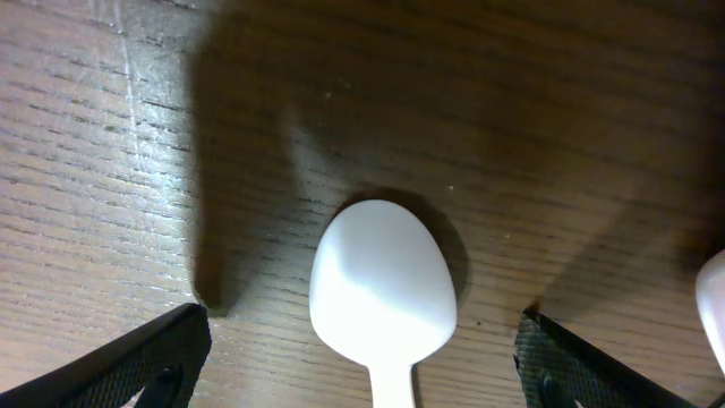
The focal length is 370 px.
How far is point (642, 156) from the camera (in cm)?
6.7
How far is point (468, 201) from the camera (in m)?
0.07
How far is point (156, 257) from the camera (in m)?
0.09
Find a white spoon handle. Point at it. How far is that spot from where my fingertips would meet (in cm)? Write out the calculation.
Where the fingertips would meet: pixel (358, 337), depth ~ 9.5 cm
White spoon handle: pixel (391, 380), depth ~ 11.2 cm
Ahead = object depth - fingertip depth = 11.2 - 9.5 = 1.7 cm
Right of the fingertips ~ 1.0 cm
Down from the fingertips ~ 2.0 cm
Total distance = sqrt(ahead**2 + right**2 + down**2) = sqrt(1.7**2 + 1.0**2 + 2.0**2) = 2.8 cm
